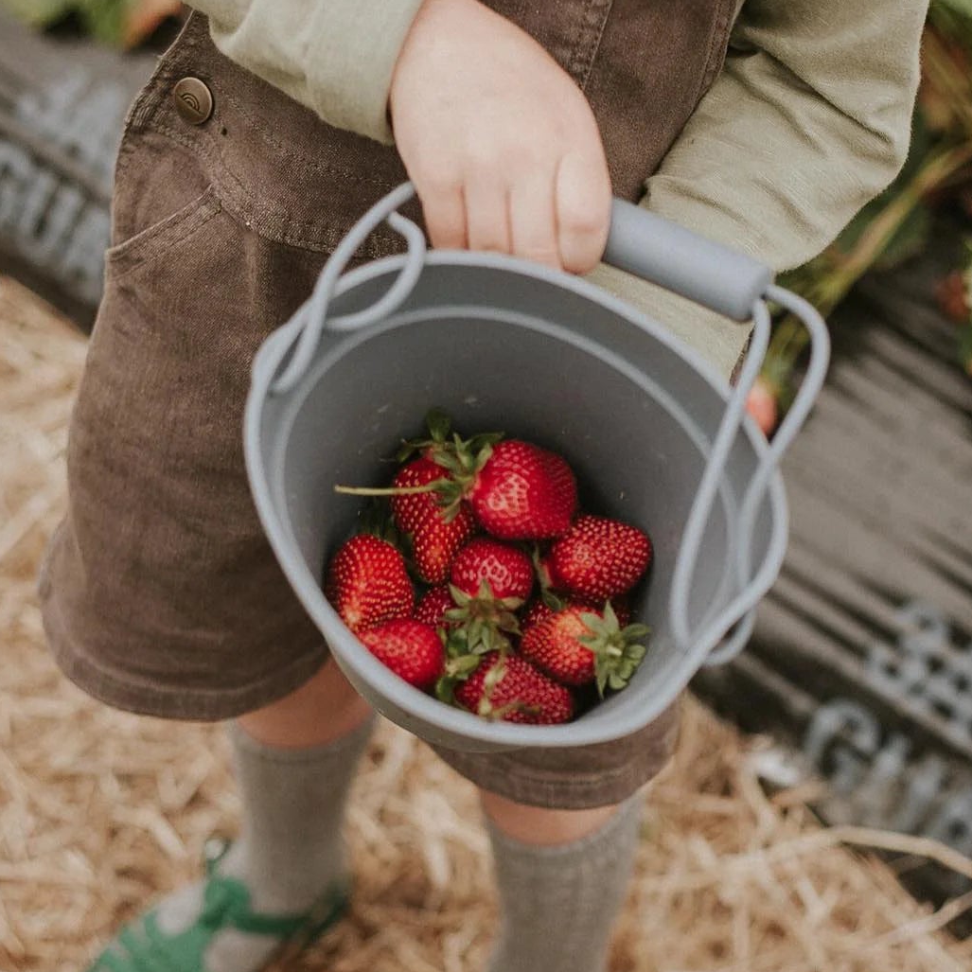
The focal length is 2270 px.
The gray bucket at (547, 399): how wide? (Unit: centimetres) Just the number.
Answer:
17.2
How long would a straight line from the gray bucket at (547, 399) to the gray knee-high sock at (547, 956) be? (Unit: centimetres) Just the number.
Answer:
30.6
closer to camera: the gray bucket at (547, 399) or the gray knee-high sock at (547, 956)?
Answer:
gray bucket
